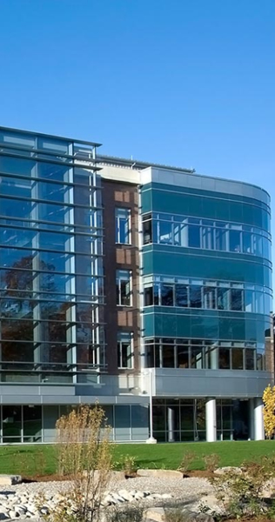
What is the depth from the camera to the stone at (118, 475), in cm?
2160.2
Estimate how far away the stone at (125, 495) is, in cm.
1842.2
